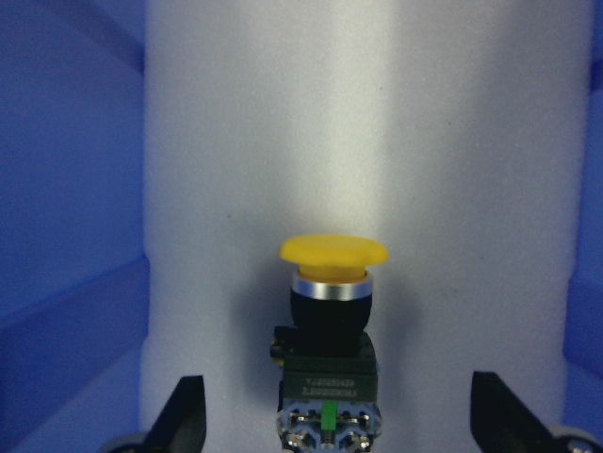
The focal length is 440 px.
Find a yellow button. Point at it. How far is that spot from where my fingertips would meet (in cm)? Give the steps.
Where the fingertips would meet: at (336, 387), depth ≈ 16.0 cm
Yellow button: at (330, 259), depth ≈ 14.5 cm
Ahead = object depth − fingertip depth = 14.5 − 16.0 = -1.5 cm
Right of the fingertips ≈ -0.3 cm
Down from the fingertips ≈ -4.8 cm
Total distance = √(ahead² + right² + down²) = √((-1.5)² + (-0.3)² + (-4.8)²) = 5.0 cm
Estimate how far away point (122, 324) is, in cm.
15.4
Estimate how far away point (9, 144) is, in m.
0.097
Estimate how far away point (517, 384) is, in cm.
18.0
